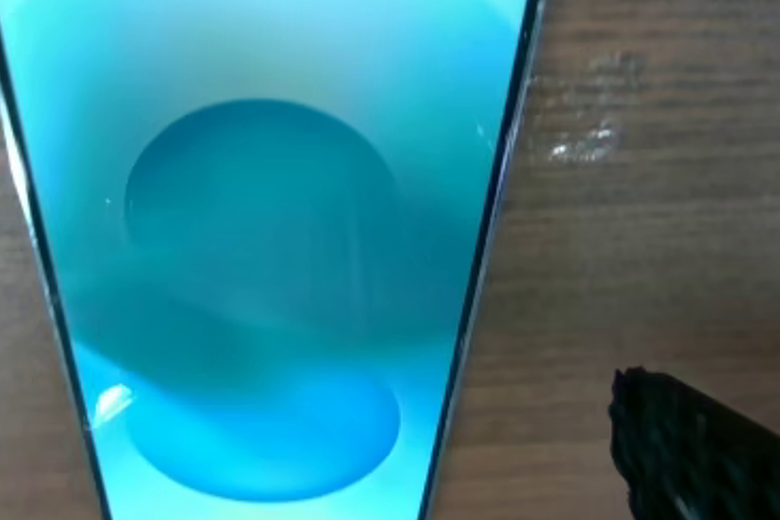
Which side of the fingers is the phone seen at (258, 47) on, and how far over in inches? Tell me briefly.
Should be 0.2 in to the left.
How much more must the gripper move forward for its fingers to be level with the phone in inches? Tell me briefly.
About 0.7 in along the axis.
